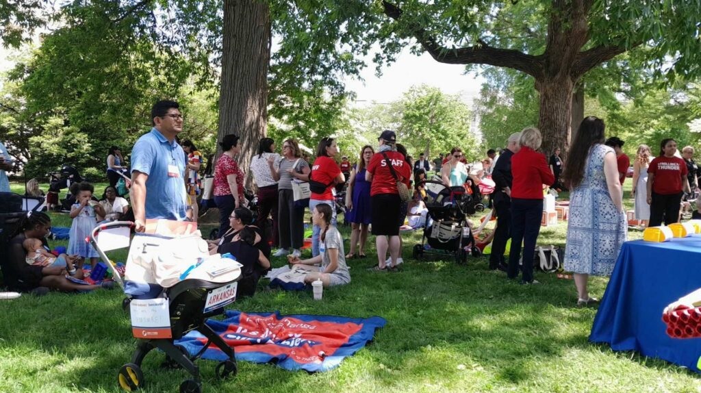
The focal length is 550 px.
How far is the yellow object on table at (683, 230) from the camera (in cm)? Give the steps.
Endpoints: (671, 232), (694, 227)
Actual span: about 19.6 cm
Span in the image = sqrt((694 - 671)^2 + (232 - 227)^2) = 24 px
Depth = focal length * actual span / span in the image = 550 * 19.6 / 24 = 449.2 cm
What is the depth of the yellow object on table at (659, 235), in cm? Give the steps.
Endpoints: (643, 236), (672, 233)
Actual span: about 23.6 cm
Span in the image = sqrt((672 - 643)^2 + (236 - 233)^2) = 29 px
Depth = focal length * actual span / span in the image = 550 * 23.6 / 29 = 447.6 cm
